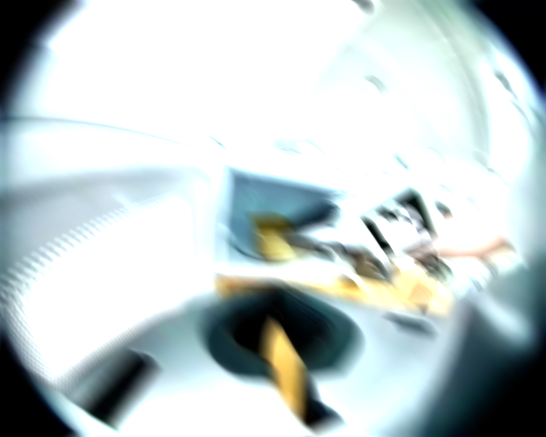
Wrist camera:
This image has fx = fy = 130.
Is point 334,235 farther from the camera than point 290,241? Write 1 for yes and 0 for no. 0
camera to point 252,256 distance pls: 0.255 m.
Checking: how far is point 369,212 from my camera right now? 0.087 m.
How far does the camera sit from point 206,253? 0.159 m.
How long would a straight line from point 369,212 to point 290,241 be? 0.126 m.
